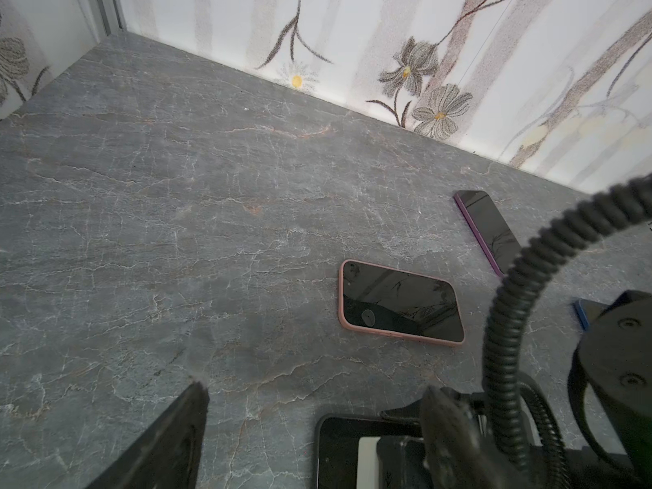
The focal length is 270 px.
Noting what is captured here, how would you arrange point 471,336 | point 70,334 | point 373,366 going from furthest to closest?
point 471,336
point 373,366
point 70,334

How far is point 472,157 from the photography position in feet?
1.802

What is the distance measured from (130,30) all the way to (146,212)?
38.7cm

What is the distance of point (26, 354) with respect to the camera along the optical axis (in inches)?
7.64

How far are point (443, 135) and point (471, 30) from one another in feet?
0.563

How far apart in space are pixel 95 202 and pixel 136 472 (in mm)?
296

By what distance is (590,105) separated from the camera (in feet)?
1.733

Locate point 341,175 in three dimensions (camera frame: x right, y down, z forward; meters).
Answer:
(0.023, -0.095, 0.403)

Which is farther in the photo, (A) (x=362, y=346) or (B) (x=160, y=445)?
(A) (x=362, y=346)

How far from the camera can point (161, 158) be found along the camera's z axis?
319 millimetres

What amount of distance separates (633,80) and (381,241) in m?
0.549

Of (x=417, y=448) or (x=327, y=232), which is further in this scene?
(x=327, y=232)

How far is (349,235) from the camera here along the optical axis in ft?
1.142

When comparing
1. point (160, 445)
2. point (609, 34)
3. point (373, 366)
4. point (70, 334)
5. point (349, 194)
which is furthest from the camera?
point (609, 34)

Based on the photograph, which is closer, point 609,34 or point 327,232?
point 327,232

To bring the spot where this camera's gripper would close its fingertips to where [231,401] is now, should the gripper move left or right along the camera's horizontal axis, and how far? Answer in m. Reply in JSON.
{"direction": "left", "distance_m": 0.073}

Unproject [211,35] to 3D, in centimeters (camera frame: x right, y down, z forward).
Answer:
(-19.7, -33.6, 45.7)

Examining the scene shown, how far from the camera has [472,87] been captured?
1.671ft

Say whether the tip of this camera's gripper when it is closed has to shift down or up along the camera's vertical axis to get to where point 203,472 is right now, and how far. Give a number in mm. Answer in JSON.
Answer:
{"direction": "down", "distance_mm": 104}

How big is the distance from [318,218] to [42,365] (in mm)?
277

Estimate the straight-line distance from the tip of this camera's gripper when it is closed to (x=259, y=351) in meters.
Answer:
0.167

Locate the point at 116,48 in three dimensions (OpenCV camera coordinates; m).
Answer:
(-0.314, -0.274, 0.392)

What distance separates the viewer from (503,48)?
0.464 metres

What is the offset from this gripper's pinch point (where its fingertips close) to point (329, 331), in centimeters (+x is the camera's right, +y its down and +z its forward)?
(0.9, 3.3, 18.3)

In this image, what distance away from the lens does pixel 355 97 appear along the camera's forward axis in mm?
527

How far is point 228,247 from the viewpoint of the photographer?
28.8 cm

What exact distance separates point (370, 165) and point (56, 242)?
0.389 meters
